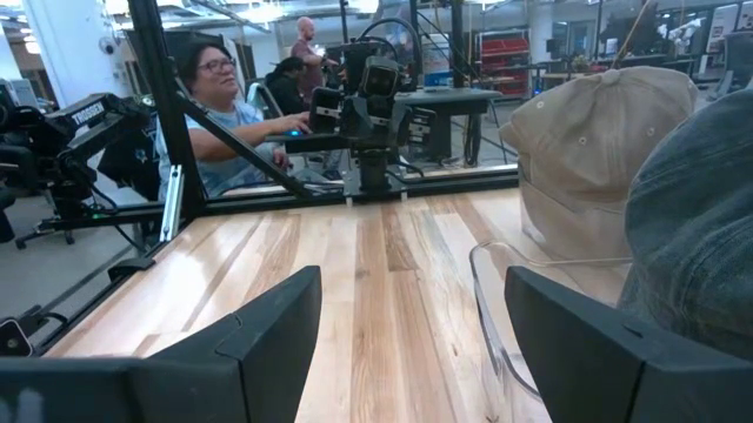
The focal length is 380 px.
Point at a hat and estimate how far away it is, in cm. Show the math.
Location: (586, 129)
Opposite edges: (541, 246), (618, 70)
Size in pixels = √((618 − 541)² + (246 − 70)²) = 192 px
Actual size ≈ 23.3 cm
Depth = focal length × actual size / size in pixels = 380 × 23.3 / 192 = 46.1 cm
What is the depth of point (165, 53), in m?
0.656
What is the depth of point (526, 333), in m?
0.094
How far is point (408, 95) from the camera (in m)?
1.481
